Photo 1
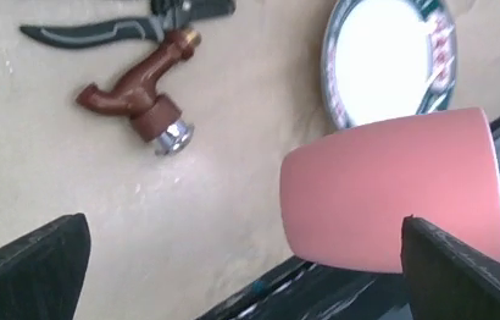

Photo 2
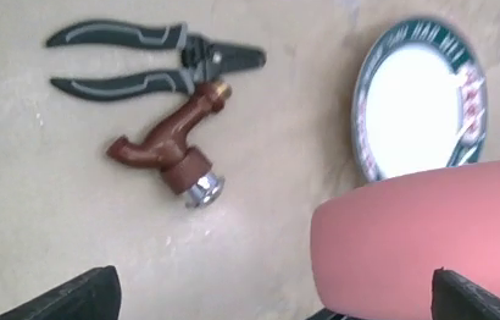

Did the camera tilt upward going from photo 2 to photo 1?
No.
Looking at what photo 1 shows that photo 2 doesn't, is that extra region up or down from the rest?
Down.
